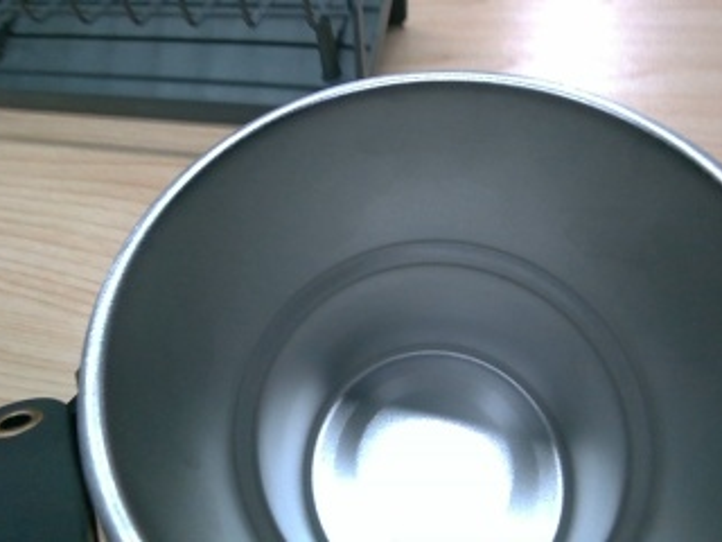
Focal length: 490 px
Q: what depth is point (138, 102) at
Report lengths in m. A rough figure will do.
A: approximately 0.24 m
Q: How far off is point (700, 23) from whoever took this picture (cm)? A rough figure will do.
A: approximately 24 cm
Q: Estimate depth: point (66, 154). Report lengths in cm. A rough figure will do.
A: approximately 24 cm
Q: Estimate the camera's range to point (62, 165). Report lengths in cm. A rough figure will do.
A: approximately 24 cm
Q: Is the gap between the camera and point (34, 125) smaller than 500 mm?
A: yes
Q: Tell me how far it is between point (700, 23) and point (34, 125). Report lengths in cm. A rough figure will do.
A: approximately 35 cm
